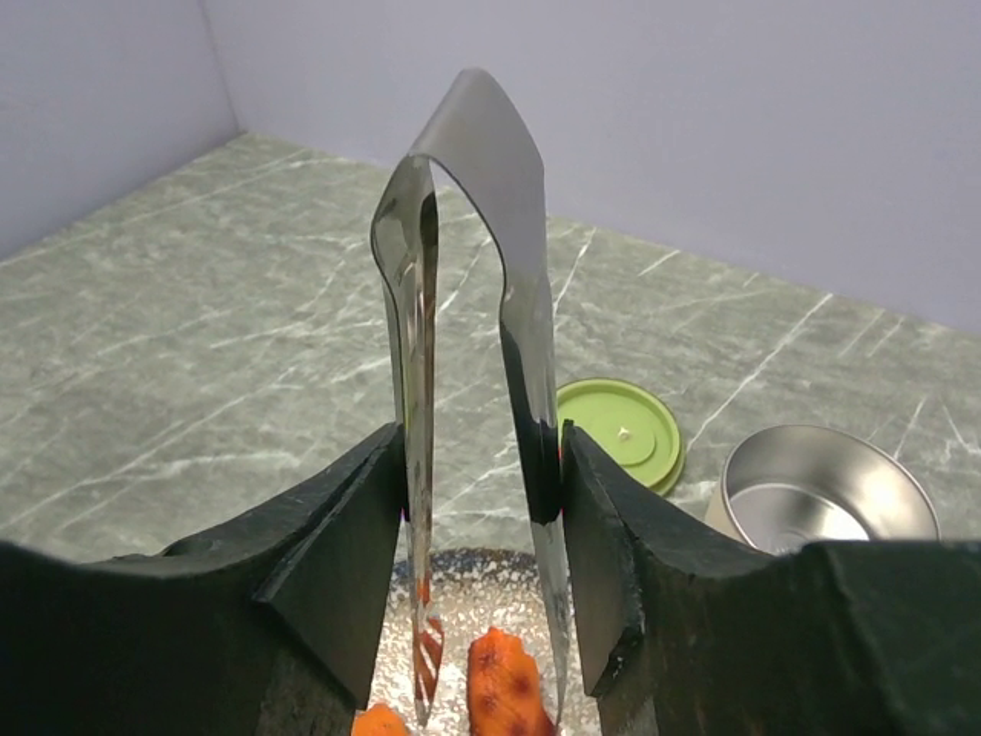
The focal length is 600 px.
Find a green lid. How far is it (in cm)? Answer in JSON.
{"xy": [624, 417], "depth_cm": 45.0}
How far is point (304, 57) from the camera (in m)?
0.73
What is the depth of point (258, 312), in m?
0.57
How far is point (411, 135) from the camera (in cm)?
71.8
